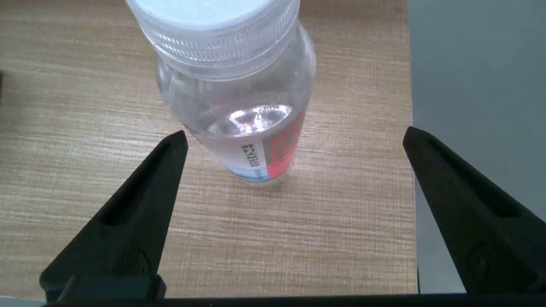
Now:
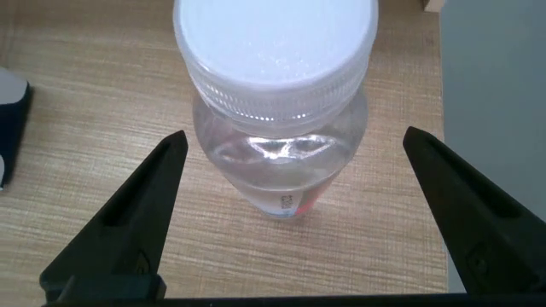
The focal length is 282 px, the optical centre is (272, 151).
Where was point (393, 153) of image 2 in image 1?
[365, 119]
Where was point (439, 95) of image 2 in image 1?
[407, 61]
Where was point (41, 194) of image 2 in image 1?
[21, 177]
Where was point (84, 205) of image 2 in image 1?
[67, 186]
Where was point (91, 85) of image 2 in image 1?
[62, 66]
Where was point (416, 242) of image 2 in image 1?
[387, 200]
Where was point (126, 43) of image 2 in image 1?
[95, 21]
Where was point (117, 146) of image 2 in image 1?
[94, 126]
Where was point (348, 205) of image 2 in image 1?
[323, 169]
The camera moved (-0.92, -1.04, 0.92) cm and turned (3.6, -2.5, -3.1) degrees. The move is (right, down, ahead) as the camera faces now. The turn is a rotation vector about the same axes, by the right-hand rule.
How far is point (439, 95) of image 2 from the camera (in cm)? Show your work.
Same point in image 1: (407, 61)
Lens distortion: small
Corrected for the turn = (407, 61) rotated by (-3.6, 2.5, 3.1) degrees = (424, 86)
Shift in x = 424 - 439 = -15 px
Pixels from centre = 424 - 272 = 152 px
Depth = (focal length · move right - pixels from centre · move ahead) / shift = (282 · (-0.92) - 152 · 0.92) / (-15) = (-259.44 - 139.84) / (-15) = -399.28 / (-15) = 26.6 cm
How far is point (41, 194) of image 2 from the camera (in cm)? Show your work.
Same point in image 1: (21, 177)
Lens distortion: small
Corrected for the turn = (21, 177) rotated by (-3.6, 2.5, 3.1) degrees = (39, 181)
Shift in y = 181 - 194 = -13 px
Pixels from centre = 181 - 151 = 30 px
Depth = (focal length · move down - pixels from centre · move ahead) / shift = (282 · (-1.04) - 30 · 0.92) / (-13) = (-293.28 - 27.6) / (-13) = -320.88 / (-13) = 24.7 cm
